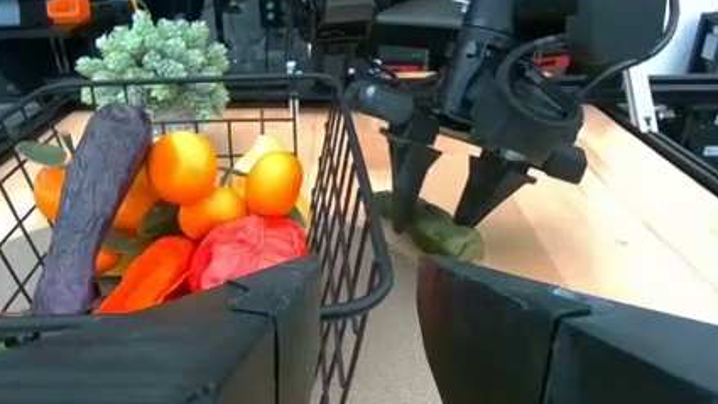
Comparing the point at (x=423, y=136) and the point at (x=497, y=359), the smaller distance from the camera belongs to the point at (x=497, y=359).
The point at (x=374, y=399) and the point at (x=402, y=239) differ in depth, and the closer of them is the point at (x=374, y=399).
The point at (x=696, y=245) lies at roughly 17.8 inches from the camera.
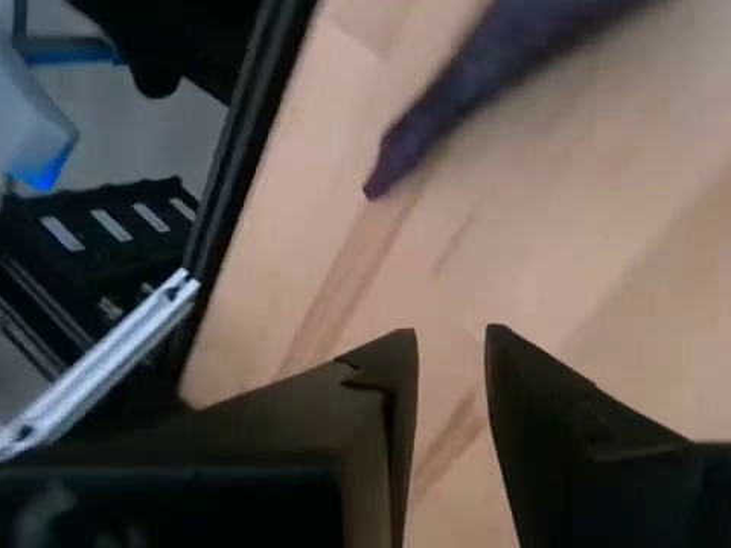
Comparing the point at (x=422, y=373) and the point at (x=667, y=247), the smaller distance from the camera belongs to the point at (x=667, y=247).
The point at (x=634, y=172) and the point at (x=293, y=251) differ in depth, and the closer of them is the point at (x=634, y=172).
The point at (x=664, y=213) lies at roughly 7.2 inches from the camera.
